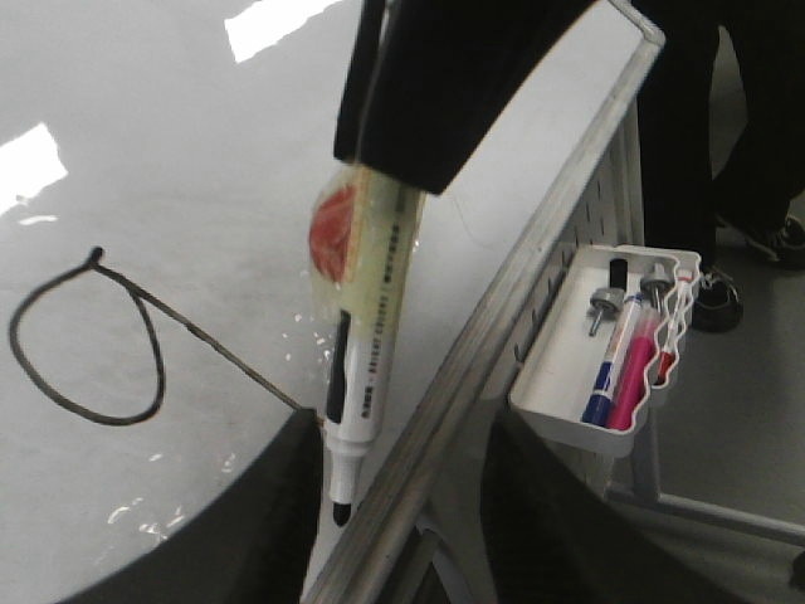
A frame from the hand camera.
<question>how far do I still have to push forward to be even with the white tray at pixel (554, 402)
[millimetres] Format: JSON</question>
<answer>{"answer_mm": 297}</answer>
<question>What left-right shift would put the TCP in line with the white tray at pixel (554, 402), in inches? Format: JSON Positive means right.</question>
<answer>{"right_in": 4.5}</answer>
